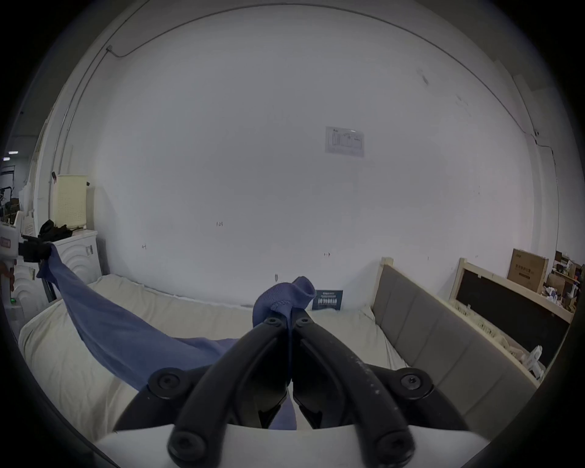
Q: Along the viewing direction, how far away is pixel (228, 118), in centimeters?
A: 81.9 centimeters
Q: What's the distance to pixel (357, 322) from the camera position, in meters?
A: 0.801 meters
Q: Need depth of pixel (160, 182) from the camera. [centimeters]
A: 87.0 centimeters
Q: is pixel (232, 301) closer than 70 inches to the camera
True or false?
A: true
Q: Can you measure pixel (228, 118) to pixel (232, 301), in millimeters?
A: 1100 millimeters
